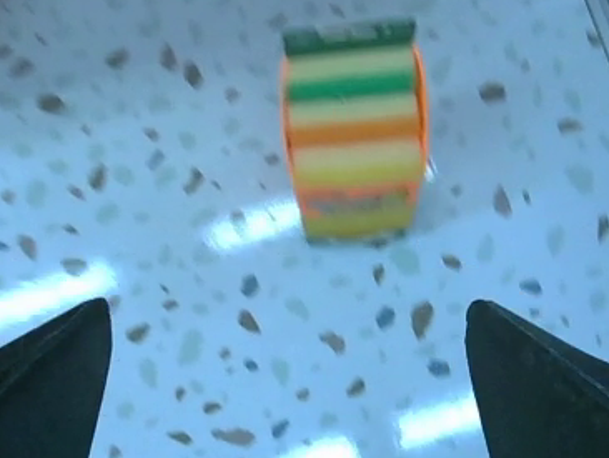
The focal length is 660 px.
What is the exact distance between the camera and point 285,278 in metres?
0.477

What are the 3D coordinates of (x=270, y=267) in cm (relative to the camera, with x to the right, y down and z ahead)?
(-2.5, 2.8, 47.8)

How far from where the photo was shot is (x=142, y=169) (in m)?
0.491

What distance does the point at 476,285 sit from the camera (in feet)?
1.538

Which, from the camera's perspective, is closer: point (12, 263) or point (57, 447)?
point (57, 447)

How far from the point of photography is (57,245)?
0.489 m

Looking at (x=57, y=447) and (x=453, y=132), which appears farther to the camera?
(x=453, y=132)

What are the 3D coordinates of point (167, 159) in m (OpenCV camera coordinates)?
(-0.103, -0.052, 0.490)

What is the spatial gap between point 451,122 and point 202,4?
0.685 ft

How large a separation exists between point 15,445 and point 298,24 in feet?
1.443

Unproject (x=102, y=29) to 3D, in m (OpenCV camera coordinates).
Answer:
(-0.156, -0.154, 0.503)

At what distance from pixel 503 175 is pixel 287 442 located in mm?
246

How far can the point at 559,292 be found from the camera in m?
0.465

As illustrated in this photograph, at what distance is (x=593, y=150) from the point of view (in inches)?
18.63

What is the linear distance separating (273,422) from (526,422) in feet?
1.234

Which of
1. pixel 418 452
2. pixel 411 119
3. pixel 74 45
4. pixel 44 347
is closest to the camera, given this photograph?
pixel 44 347

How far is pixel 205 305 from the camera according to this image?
18.84 inches

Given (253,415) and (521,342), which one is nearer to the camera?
(521,342)

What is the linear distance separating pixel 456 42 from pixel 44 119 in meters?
0.317

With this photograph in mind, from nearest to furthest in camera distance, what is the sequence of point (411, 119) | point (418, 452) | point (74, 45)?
point (411, 119) < point (418, 452) < point (74, 45)

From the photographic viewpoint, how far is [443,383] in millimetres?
464

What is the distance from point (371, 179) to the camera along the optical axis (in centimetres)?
36.0

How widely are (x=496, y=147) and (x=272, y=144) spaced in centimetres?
16.4
